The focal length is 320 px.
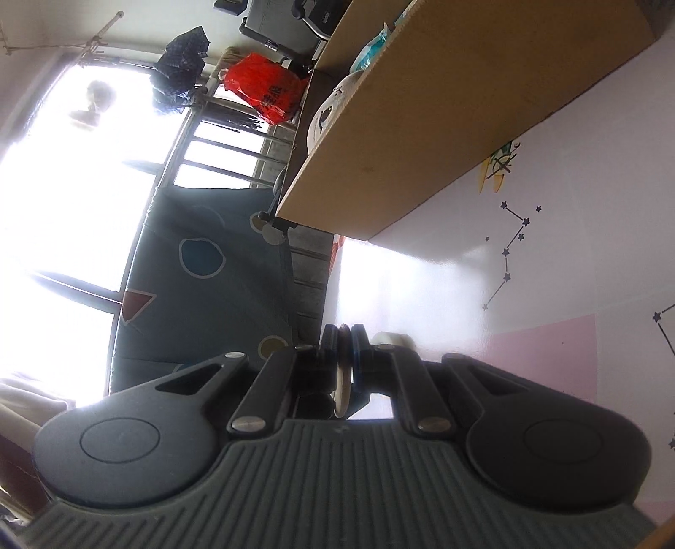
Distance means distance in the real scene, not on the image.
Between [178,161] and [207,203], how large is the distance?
1.236 ft

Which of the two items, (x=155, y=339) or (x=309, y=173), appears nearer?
(x=309, y=173)

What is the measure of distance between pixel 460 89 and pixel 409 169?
0.317ft

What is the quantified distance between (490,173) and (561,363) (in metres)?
0.158

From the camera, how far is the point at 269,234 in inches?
63.04

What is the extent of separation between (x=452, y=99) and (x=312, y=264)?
1.587 meters

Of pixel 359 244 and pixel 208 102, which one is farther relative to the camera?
pixel 208 102

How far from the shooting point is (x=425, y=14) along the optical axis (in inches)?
4.85

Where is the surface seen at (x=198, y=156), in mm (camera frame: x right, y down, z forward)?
(-809, -634, 1593)

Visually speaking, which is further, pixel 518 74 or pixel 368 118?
pixel 368 118

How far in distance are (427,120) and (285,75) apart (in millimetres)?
1221

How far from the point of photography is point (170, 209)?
139.1 centimetres

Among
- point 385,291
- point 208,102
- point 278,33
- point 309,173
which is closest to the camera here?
point 309,173

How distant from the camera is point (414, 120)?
206 millimetres

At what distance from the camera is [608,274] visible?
0.132 meters

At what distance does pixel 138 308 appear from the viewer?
1263mm

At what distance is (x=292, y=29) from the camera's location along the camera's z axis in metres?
1.119

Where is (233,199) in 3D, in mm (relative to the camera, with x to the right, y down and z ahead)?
(-554, -358, 1538)

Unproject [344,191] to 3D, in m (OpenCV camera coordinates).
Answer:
(0.003, -0.074, 0.300)

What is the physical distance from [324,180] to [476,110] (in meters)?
0.148

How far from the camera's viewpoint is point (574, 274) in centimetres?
15.5

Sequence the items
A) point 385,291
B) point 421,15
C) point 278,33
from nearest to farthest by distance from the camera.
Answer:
point 421,15 < point 385,291 < point 278,33

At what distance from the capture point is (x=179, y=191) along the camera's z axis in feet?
4.676
